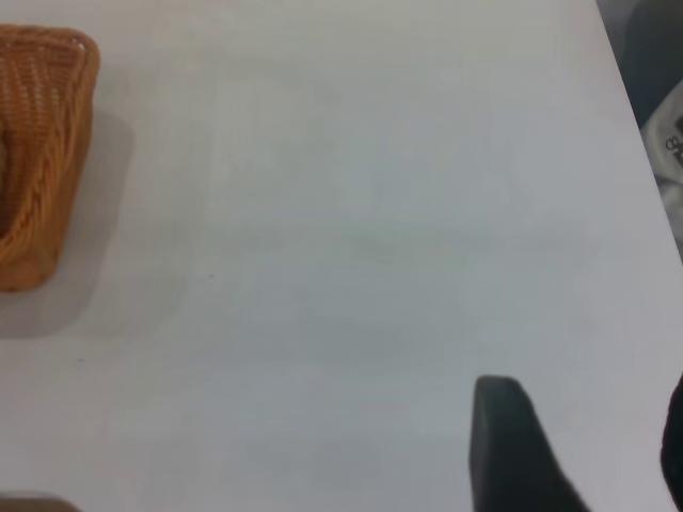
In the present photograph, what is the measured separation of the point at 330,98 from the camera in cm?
57.4

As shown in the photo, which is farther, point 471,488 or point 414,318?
point 414,318

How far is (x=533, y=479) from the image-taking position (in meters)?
0.089

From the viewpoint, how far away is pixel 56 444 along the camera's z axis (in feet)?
1.350

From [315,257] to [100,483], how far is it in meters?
0.210

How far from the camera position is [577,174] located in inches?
21.55

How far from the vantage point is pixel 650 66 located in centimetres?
75.0

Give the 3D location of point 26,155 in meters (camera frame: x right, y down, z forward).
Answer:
(-0.241, -0.083, 0.510)

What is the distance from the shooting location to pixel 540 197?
1.747 feet

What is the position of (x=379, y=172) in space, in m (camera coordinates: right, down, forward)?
(0.036, -0.074, 0.536)

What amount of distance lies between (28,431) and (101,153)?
0.742 ft

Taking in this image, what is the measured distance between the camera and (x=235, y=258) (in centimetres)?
48.7

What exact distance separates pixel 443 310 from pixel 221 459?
0.186m

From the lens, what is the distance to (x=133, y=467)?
40.7 centimetres

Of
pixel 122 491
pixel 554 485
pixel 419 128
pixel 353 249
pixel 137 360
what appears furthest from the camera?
pixel 419 128

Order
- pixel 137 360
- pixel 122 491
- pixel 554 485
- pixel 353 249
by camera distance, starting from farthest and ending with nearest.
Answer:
pixel 353 249, pixel 137 360, pixel 122 491, pixel 554 485

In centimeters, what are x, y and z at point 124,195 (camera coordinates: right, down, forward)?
(-16.5, -5.1, 50.9)

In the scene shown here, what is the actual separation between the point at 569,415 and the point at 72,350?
33.9 cm

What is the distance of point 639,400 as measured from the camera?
1.478 ft

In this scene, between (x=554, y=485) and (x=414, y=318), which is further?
(x=414, y=318)

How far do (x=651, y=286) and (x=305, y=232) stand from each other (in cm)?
26.6

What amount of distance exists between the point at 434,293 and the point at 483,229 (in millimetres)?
73

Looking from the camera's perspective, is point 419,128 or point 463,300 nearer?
point 463,300
